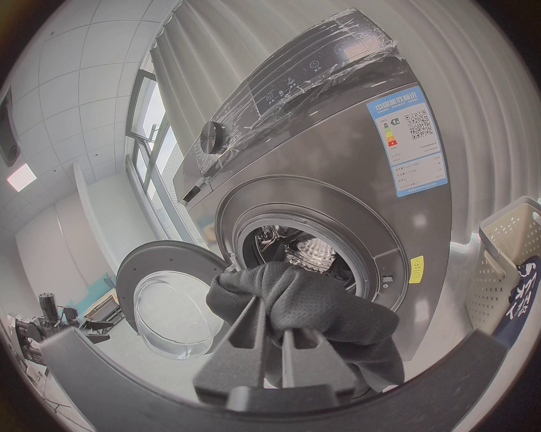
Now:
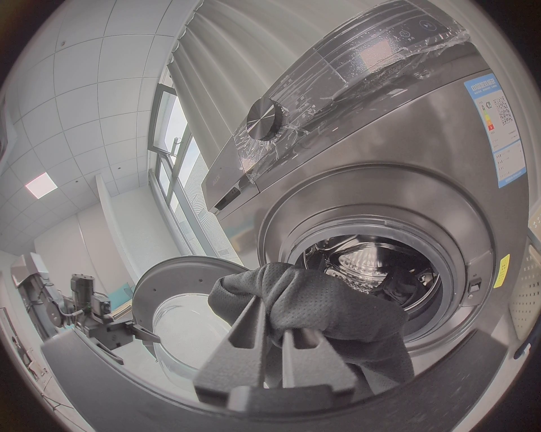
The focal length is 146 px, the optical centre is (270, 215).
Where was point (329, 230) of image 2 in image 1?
[260, 221]
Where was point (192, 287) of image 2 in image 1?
[166, 266]
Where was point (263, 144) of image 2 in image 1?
[211, 156]
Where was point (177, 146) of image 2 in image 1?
[155, 133]
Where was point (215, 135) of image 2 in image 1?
[191, 126]
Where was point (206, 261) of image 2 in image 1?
[176, 244]
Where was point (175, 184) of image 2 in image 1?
[152, 170]
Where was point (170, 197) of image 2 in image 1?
[148, 184]
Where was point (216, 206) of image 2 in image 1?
[184, 199]
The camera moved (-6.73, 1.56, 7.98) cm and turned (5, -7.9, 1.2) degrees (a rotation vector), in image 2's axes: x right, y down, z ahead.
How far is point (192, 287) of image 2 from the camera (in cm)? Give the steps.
Match in image 1: (166, 266)
Lens distortion: too large to triangulate
Depth by eye ≈ 29.2 cm
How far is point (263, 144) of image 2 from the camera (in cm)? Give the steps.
Match in image 1: (211, 156)
Lens distortion: too large to triangulate
Depth by eye ≈ 20.0 cm
